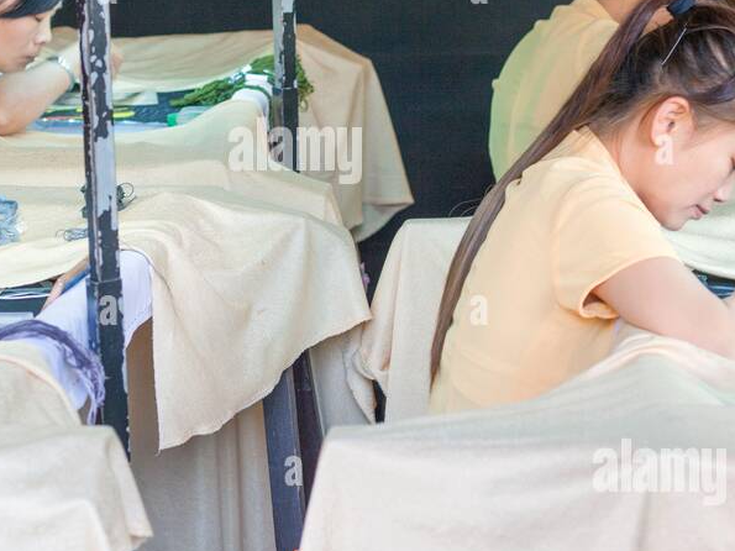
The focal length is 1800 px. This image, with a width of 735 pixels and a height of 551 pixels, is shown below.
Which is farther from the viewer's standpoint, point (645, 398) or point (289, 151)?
point (289, 151)

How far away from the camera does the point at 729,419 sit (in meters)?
1.57

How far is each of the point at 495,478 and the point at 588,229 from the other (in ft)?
1.63

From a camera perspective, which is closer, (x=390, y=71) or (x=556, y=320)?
(x=556, y=320)

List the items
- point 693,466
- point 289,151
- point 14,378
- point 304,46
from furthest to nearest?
point 304,46 → point 289,151 → point 14,378 → point 693,466

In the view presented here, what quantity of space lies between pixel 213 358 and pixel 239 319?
0.31ft

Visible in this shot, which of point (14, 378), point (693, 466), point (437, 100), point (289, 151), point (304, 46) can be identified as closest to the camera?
point (693, 466)

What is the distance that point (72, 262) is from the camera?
2376mm

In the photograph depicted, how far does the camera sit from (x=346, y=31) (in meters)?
5.79

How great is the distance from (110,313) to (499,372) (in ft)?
1.51

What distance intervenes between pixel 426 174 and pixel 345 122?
93 cm

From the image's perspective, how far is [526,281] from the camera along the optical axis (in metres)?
2.01

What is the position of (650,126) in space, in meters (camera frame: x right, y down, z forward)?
(0.33, -0.17, 2.08)

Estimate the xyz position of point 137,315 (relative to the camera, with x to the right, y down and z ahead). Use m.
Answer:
(-0.31, 0.05, 2.41)

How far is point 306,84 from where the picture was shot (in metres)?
4.51

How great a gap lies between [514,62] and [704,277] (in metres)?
1.53

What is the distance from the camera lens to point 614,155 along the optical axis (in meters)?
2.11

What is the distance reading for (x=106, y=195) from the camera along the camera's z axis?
81.5 inches

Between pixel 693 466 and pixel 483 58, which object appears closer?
pixel 693 466

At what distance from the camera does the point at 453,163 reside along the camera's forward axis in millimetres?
5670

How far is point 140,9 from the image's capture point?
19.0 feet

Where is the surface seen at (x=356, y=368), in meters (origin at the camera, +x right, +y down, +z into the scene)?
(-0.02, 0.15, 2.92)

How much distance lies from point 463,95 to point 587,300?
151 inches
